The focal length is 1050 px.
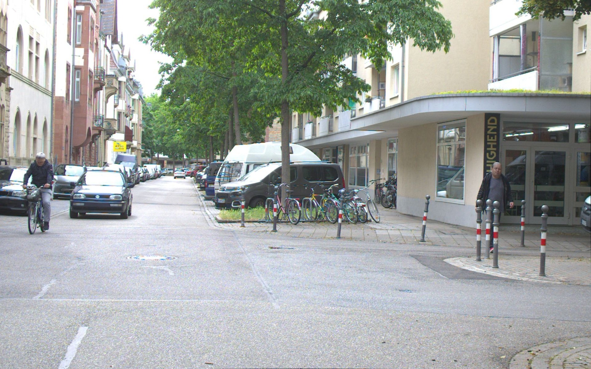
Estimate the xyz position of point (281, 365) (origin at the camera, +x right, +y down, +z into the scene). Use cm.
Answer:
(-9, 137, 786)

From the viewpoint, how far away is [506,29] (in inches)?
1446

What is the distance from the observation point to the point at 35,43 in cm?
4824

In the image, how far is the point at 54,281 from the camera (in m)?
13.0

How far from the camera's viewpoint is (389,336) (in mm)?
9407

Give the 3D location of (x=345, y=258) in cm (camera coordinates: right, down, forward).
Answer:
(85, 126, 1721)

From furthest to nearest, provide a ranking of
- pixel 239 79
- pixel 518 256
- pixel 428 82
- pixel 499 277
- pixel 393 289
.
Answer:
pixel 239 79 → pixel 428 82 → pixel 518 256 → pixel 499 277 → pixel 393 289

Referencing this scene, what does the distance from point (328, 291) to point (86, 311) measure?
10.9 ft

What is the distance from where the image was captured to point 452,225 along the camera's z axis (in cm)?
2814

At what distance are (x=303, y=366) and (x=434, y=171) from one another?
84.8 ft

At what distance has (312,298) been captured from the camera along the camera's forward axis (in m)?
12.0

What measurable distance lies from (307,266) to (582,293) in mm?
4068

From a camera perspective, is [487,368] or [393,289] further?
[393,289]

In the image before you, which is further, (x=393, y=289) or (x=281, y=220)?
(x=281, y=220)

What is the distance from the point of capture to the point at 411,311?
37.1ft

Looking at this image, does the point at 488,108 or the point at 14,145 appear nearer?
the point at 488,108

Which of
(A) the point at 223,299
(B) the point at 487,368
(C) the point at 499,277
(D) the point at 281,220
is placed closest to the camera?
(B) the point at 487,368

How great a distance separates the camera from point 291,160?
31.9m

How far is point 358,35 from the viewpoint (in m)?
30.0

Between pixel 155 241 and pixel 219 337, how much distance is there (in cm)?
1078

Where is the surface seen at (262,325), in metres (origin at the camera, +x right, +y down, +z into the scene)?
(-0.29, 1.32, 9.72)

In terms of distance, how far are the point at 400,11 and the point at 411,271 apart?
1585 cm

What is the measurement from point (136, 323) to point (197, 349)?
4.64 feet
